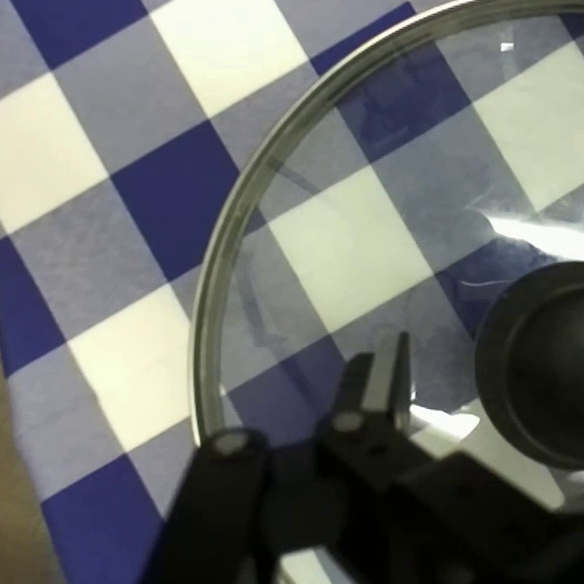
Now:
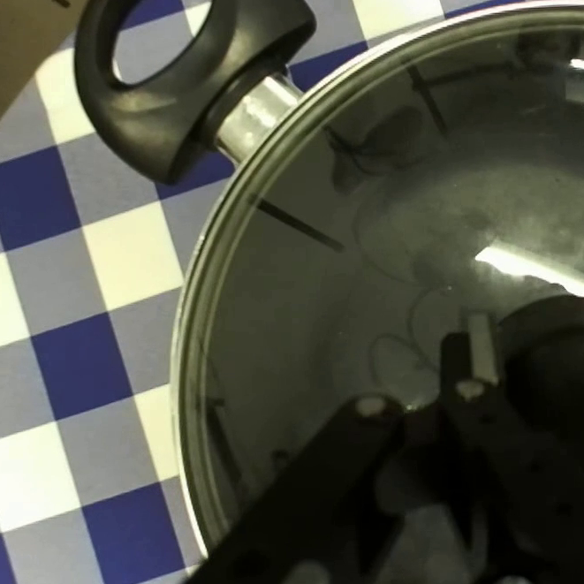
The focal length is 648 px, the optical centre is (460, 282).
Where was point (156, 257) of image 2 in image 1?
out of view
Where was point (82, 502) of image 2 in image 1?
[310, 51]
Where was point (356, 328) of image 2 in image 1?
out of view
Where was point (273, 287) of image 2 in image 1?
out of view
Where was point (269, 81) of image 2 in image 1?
out of view
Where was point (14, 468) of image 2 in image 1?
[206, 29]
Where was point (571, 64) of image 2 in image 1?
out of view
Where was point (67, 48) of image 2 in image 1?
out of view
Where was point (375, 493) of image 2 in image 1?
on the gripper
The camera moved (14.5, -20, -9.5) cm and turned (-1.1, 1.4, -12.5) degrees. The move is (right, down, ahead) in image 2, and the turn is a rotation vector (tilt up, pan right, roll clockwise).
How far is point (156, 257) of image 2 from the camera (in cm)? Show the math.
Same point in image 1: out of view, so can't triangulate
Depth ≈ 31.7 cm
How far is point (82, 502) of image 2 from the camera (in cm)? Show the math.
Same point in image 1: (310, 51)
Lens distortion: small
Corrected for the turn = (310, 51) rotated by (1.1, -1.4, 12.5) degrees = (348, 7)
Parallax in y = 7 - 502 = -495 px
Pixels from centre = 7 - 282 = -275 px
Depth = (focal length × move down - pixels from centre × move ahead) / parallax = (648 × (-20) - (-275) × (-9.5)) / (-495) = (-12960 - 2612.5) / (-495) = -15572.5 / (-495) = 31.5 cm
